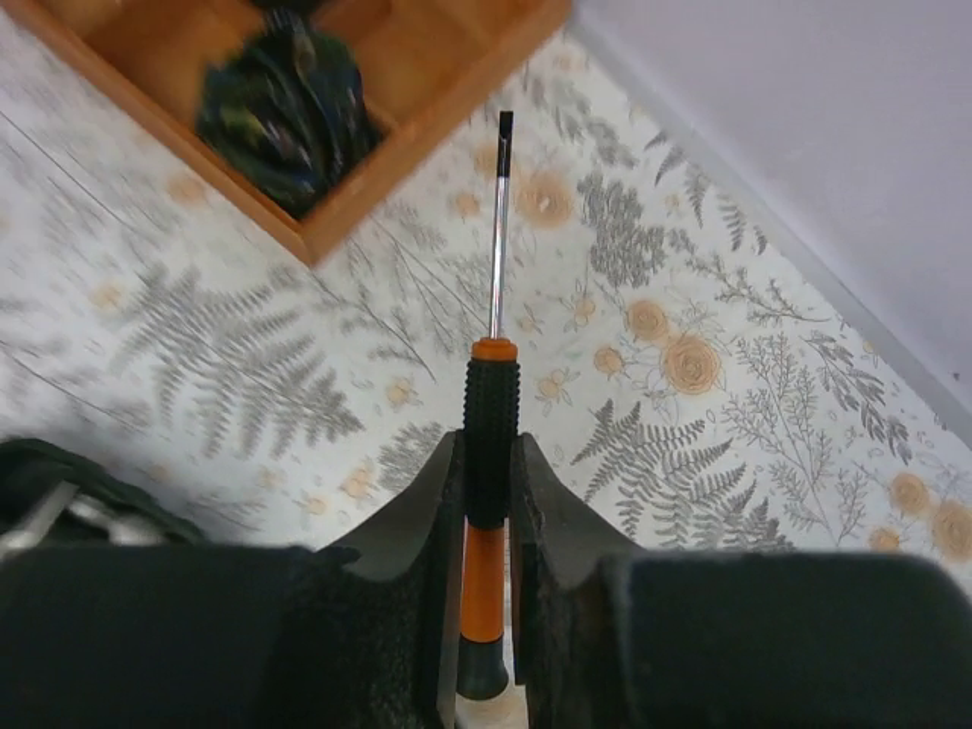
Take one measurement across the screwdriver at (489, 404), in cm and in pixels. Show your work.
Physical size ≈ 1.3 cm
Edges: (466, 404), (519, 406)
Size in the image = √((519 - 466)² + (406 - 404)²) = 53 px
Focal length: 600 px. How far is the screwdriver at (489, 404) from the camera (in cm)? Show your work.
Depth = focal length × physical size / size in the image = 600 × 1.3 / 53 = 14.7 cm
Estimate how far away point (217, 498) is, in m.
0.334
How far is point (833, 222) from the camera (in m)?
0.400
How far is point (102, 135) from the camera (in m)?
0.365
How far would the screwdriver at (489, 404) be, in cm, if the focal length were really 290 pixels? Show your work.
Depth = focal length × physical size / size in the image = 290 × 1.3 / 53 = 7.1 cm
